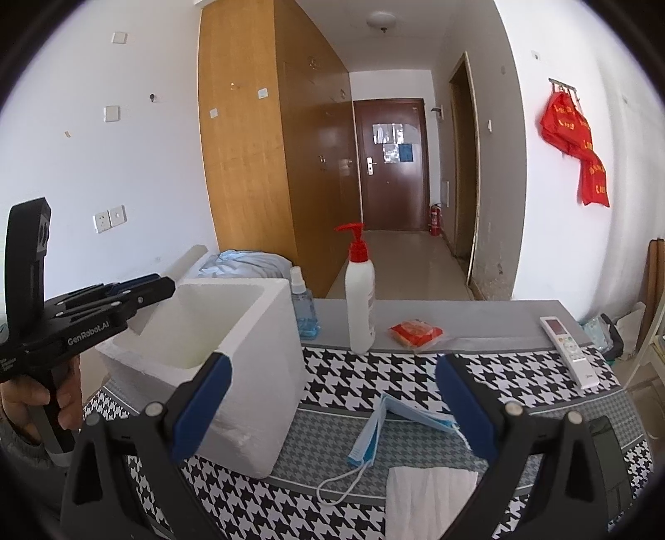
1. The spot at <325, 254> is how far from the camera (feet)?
It's roughly 6.8 ft from the lens.
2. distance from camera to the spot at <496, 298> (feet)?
The depth is 4.6 ft.
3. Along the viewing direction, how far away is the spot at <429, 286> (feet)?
The camera is 7.0 ft from the spot at <429, 286>.
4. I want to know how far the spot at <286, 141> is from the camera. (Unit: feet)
Close to 4.1 ft.
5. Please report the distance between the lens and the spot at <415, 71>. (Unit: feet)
Looks like 8.5 ft.
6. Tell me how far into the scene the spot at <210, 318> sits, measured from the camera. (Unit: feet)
It's about 1.0 ft away.
